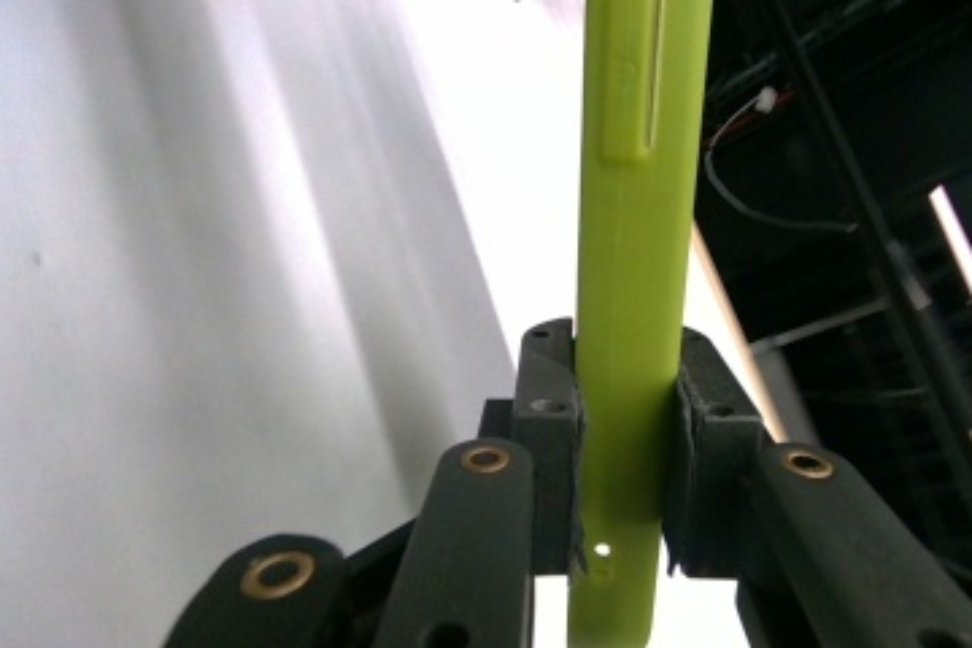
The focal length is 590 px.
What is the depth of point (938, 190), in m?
1.247
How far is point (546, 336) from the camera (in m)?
0.100
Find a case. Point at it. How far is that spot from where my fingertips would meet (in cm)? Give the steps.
Where the fingertips would meet: pixel (600, 358), depth ≈ 11.2 cm
Case: pixel (635, 271), depth ≈ 7.9 cm
Forward = object depth - fingertip depth = 7.9 - 11.2 = -3.3 cm
Right of the fingertips ≈ 0.2 cm
Down from the fingertips ≈ -1.4 cm
Straight-line distance = sqrt(forward^2 + right^2 + down^2) = sqrt((-3.3)^2 + 0.2^2 + (-1.4)^2) = 3.6 cm
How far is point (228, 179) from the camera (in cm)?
14.4
